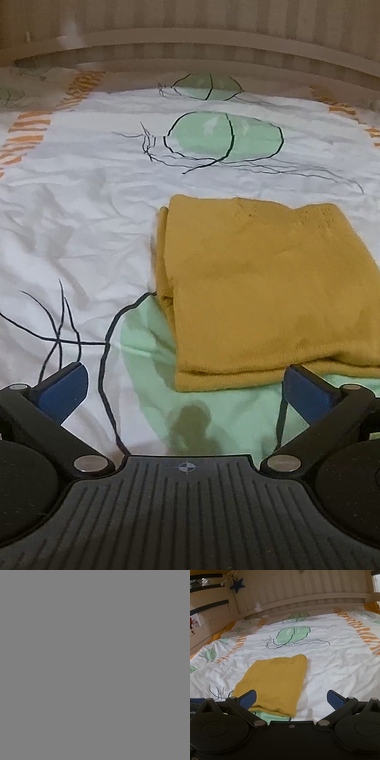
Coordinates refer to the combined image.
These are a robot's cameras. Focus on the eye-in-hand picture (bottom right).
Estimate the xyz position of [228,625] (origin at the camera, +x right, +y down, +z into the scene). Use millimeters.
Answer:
(-749, -521, 1220)

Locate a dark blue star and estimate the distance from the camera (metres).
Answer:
(237,585), 1.138 metres

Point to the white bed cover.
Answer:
[342,665]

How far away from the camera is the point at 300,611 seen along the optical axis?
116.0 centimetres

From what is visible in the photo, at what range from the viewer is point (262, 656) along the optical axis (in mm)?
529

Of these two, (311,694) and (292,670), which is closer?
(311,694)

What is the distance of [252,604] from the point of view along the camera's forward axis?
132.7cm

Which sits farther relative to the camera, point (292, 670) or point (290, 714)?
point (292, 670)

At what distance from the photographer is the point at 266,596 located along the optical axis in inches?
48.22

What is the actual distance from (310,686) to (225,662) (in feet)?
1.600

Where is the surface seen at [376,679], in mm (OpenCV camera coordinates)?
(180, 29, 159)

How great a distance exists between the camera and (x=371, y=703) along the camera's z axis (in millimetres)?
63

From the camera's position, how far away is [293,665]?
0.319 m

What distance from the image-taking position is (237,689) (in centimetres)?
28.8

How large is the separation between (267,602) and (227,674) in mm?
1220

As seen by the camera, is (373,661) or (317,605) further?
(317,605)

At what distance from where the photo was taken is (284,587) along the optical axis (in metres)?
1.118

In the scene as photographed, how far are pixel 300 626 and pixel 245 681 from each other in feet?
1.983

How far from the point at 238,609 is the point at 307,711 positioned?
1.704m
